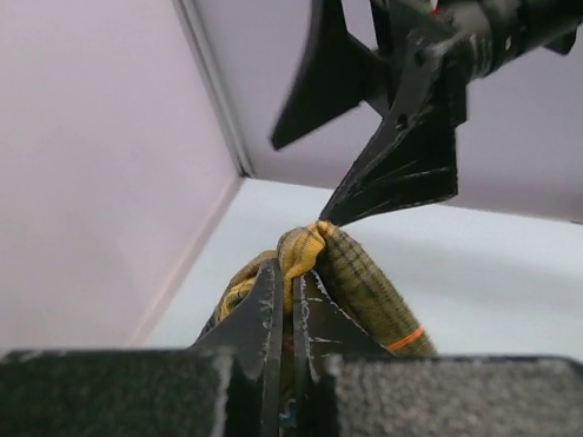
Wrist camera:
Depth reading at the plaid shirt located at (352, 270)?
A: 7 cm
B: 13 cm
B
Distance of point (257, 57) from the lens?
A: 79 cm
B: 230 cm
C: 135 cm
A
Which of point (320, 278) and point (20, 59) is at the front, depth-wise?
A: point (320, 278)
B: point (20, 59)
A
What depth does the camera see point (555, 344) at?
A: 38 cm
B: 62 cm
B
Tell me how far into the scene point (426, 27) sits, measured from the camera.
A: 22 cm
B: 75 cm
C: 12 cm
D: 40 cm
A
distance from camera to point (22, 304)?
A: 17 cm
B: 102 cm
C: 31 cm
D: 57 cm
D
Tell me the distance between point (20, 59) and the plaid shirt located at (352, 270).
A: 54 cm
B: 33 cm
A
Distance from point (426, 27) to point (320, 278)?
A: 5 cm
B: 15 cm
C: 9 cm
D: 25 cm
B
